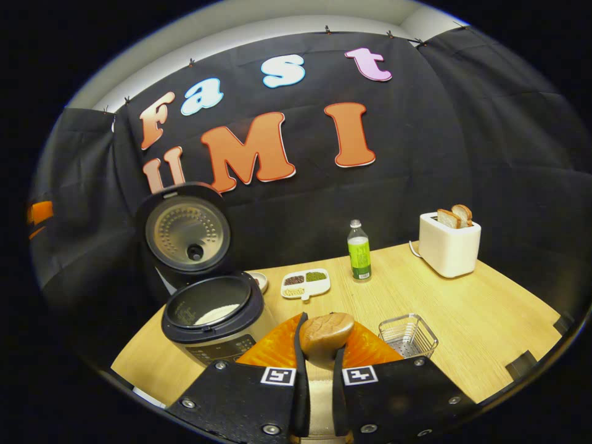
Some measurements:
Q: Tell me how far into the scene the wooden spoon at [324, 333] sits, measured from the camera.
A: 8.3 centimetres.
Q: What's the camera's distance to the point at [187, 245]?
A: It's roughly 40.9 centimetres from the lens.
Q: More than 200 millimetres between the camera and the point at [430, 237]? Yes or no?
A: yes
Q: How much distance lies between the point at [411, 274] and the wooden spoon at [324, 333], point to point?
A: Estimated: 53.9 centimetres.
